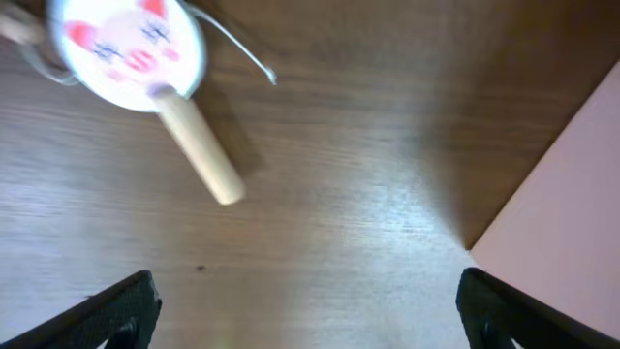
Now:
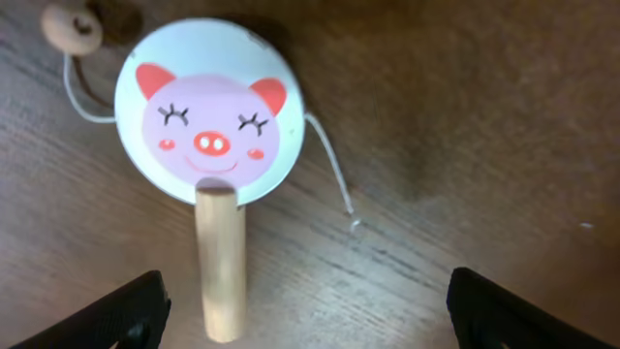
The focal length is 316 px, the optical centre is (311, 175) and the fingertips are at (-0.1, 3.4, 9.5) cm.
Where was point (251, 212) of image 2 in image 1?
[203, 104]
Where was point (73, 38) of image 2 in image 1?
[23, 30]
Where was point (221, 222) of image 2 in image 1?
[180, 114]
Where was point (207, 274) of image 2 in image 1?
[191, 156]
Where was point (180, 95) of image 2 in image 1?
[100, 34]
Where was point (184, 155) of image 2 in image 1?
[129, 77]
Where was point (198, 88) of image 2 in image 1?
[107, 24]
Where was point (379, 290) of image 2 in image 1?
[335, 128]
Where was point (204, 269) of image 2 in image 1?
[189, 154]
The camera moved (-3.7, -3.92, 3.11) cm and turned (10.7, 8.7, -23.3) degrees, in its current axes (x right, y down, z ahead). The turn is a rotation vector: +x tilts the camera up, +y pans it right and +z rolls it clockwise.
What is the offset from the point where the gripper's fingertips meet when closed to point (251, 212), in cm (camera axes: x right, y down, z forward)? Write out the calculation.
Match in image 1: (203, 104)
Lens distortion: small
With the camera's turn undone = (203, 104) rotated by (-10.7, -8.7, 23.3) degrees = (179, 113)
Disparity in y = 113 - 212 = -99 px
Pixels from centre = 113 - 175 = -62 px
Depth = (focal length · move down - pixels from centre · move ahead) / disparity = (316 · (-3.92) - (-62) · 3.11) / (-99) = (-1238.72 - (-192.82)) / (-99) = -1045.9 / (-99) = 10.6 cm
Right of the camera = (x - centre x) · depth / focal length = (251 - 311) · 10.6 / 316 = -2.0 cm
Down from the camera = (y - centre y) · depth / focal length = (212 - 175) · 10.6 / 316 = 1.2 cm
From the fingertips = (right, down, depth) - fingertips = (-2.0, 1.2, 10.6) - (-0.1, 3.4, 9.5) = (-1.9, -2.2, 1.1) cm
If I closed now, would that point be between the fingertips? no
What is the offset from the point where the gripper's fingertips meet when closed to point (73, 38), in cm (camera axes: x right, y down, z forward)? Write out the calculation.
Match in image 1: (23, 30)
Lens distortion: small
With the camera's turn undone = (23, 30) rotated by (-10.7, -8.7, 23.3) degrees = (38, -32)
Disparity in y = -32 - 38 = -70 px
Pixels from centre = -32 - 175 = -207 px
Depth = (focal length · move down - pixels from centre · move ahead) / disparity = (316 · (-3.92) - (-207) · 3.11) / (-70) = (-1238.72 - (-643.77)) / (-70) = -594.95 / (-70) = 8.5 cm
Right of the camera = (x - centre x) · depth / focal length = (73 - 311) · 8.5 / 316 = -6.4 cm
Down from the camera = (y - centre y) · depth / focal length = (38 - 175) · 8.5 / 316 = -3.7 cm
From the fingertips = (right, down, depth) - fingertips = (-6.4, -3.7, 8.5) - (-0.1, 3.4, 9.5) = (-6.3, -7.1, -1.0) cm
If I closed now, would that point be between the fingertips? no
